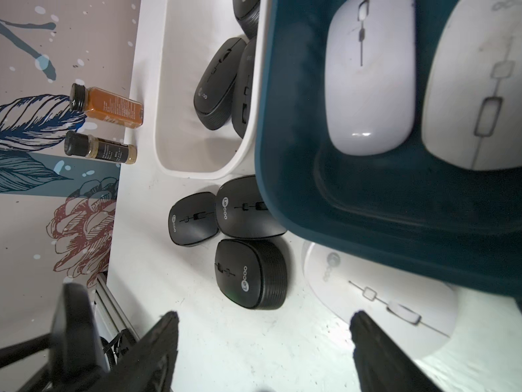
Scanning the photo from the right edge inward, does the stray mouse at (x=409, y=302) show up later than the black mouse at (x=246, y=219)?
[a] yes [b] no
b
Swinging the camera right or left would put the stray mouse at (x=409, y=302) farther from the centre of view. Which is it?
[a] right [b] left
b
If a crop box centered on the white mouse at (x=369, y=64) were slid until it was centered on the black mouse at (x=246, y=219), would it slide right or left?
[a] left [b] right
a
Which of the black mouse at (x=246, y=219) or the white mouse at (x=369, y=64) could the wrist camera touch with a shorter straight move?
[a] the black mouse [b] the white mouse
b
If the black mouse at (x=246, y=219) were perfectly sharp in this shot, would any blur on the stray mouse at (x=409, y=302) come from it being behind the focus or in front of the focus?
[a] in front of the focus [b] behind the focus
a
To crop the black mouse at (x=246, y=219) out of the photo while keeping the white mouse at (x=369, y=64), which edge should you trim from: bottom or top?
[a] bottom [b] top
a
